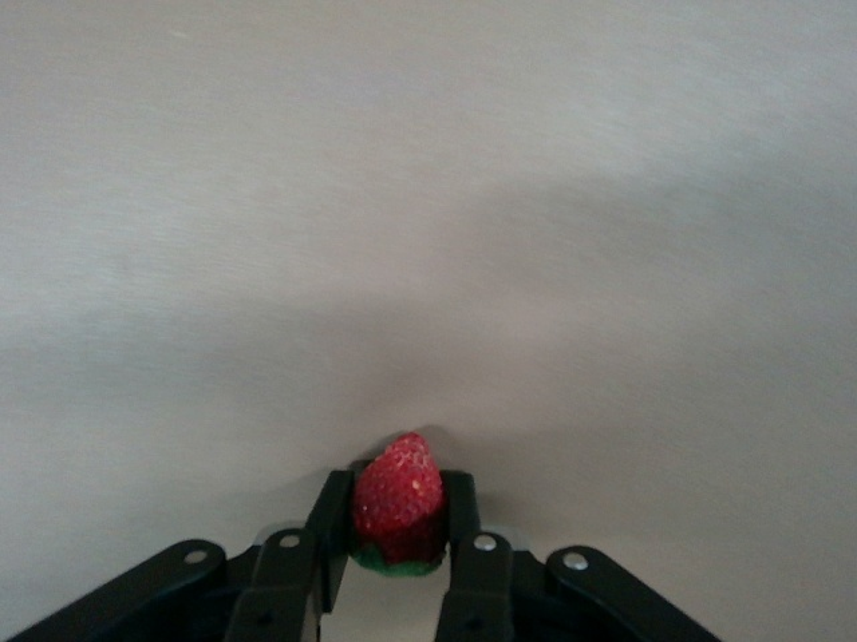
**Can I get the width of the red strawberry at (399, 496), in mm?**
26mm.

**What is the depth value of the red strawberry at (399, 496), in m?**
0.136m.

